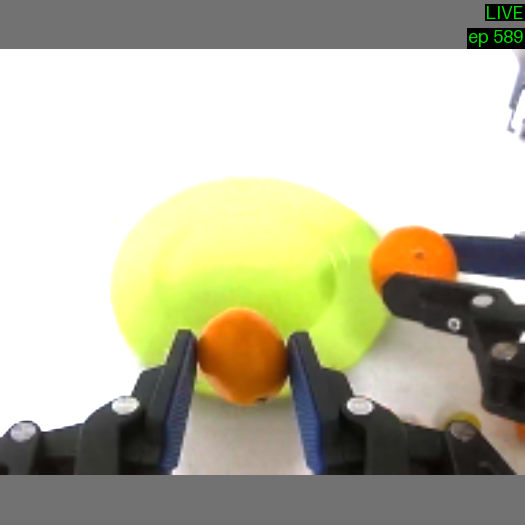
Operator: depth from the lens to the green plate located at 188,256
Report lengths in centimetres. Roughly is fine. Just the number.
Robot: 28
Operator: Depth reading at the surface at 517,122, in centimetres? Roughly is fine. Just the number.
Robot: 50
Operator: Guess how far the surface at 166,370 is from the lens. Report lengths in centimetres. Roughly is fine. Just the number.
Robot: 9
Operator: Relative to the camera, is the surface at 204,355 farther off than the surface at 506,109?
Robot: No
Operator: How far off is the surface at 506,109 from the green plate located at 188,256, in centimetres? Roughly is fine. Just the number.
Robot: 63
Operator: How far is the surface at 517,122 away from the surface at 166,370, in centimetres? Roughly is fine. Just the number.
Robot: 73
